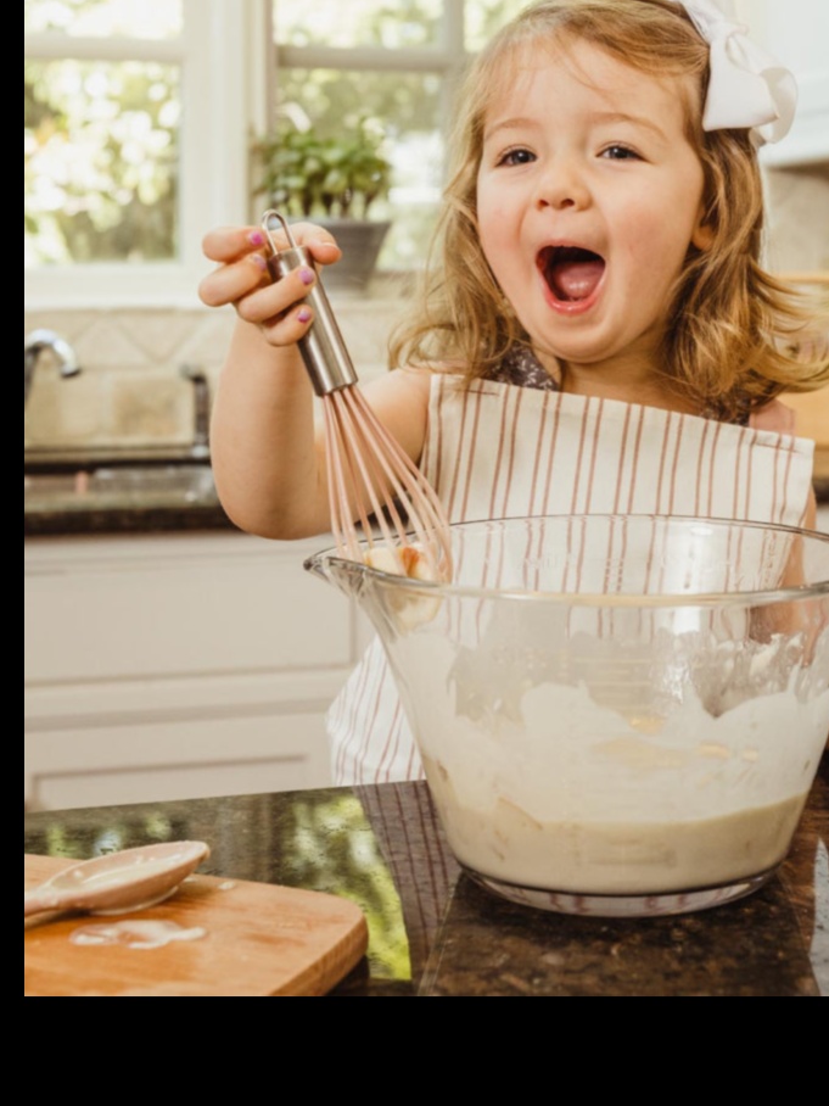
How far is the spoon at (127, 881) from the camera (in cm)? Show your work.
Opposite edges: (25, 893), (206, 858)
Physical span across the view ≈ 7.0 cm
Apparent span = √((206 - 25)² + (893 - 858)²) = 184 px
Focal length ≈ 1520 px
Depth = focal length · physical span / apparent span = 1520 · 7.0 / 184 = 57.8 cm
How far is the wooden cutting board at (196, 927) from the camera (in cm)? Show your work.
Opposite edges: (23, 934), (368, 934)
Physical span across the view ≈ 12.3 cm
Apparent span = 368 - 23 = 345 px
Depth = focal length · physical span / apparent span = 1520 · 12.3 / 345 = 54.2 cm
